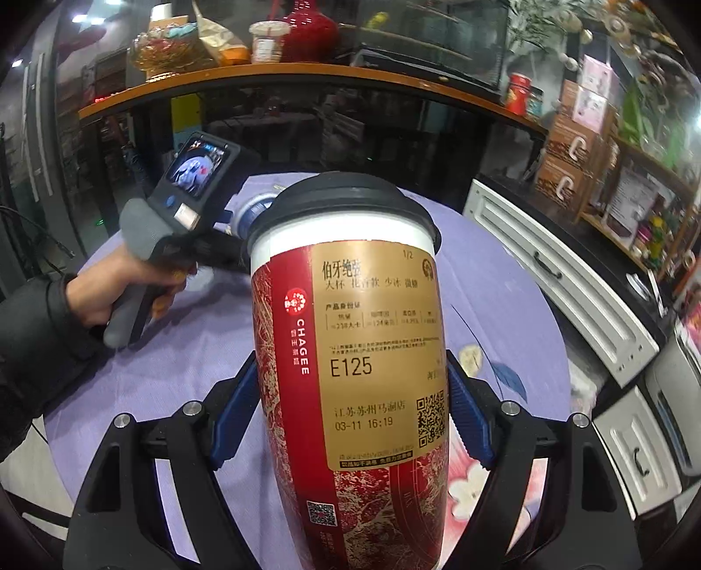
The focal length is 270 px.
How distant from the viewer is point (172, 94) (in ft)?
1.398

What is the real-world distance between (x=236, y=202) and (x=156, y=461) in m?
0.459

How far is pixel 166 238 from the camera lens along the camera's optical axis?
6.18 inches

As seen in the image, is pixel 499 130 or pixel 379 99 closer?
pixel 499 130

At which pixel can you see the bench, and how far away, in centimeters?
[197,351], 23.1 centimeters

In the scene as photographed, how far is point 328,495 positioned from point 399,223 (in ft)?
0.313

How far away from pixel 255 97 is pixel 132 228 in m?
1.602

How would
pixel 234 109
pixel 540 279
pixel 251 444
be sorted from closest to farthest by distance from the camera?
1. pixel 251 444
2. pixel 540 279
3. pixel 234 109

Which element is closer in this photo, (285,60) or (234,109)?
(285,60)

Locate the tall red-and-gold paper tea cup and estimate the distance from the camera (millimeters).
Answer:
(351, 373), 75 millimeters

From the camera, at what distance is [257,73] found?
0.440 m

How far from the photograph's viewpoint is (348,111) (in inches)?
70.55

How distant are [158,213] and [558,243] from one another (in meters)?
0.793

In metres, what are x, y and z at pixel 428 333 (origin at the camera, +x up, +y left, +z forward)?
(-0.017, -0.026, 0.087)

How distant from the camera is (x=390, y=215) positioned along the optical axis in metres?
0.090

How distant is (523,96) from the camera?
0.641 m

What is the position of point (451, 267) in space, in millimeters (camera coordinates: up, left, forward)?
(23, -148, 382)

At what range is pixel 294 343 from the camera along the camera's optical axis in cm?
8.0

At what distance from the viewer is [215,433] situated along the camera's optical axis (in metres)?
0.066
